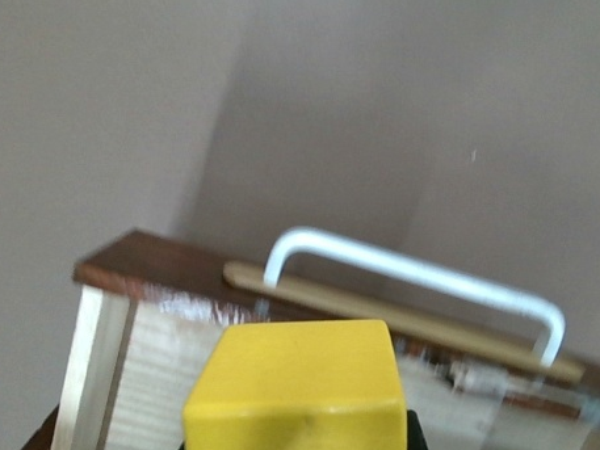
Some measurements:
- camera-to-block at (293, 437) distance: 11 centimeters
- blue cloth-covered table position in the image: Can't see any blue cloth-covered table
